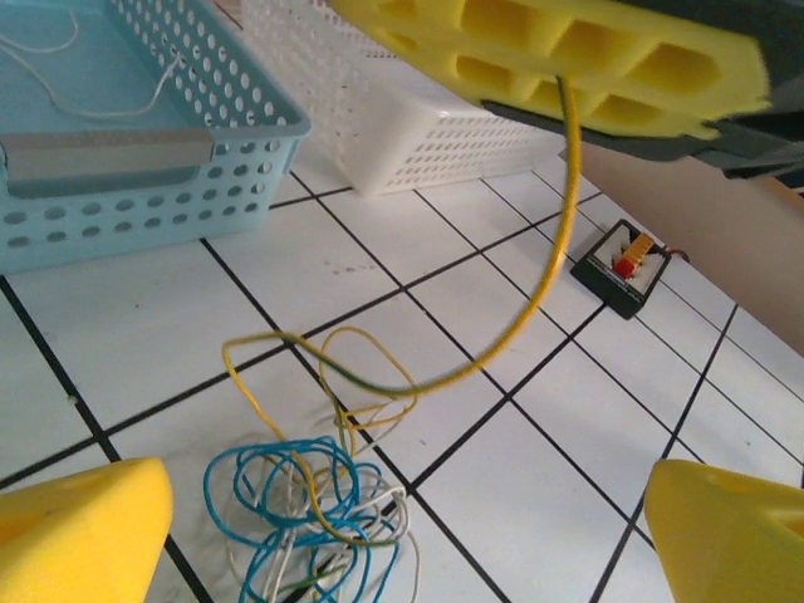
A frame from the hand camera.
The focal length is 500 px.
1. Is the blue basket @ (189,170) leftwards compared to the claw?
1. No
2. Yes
2
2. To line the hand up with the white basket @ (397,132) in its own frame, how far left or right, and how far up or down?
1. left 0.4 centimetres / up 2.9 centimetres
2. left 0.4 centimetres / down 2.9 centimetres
1
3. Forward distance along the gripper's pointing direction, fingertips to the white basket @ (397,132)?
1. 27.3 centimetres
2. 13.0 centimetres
1
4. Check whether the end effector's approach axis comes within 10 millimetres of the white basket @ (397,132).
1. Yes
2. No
2
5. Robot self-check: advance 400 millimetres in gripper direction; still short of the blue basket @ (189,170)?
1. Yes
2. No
2
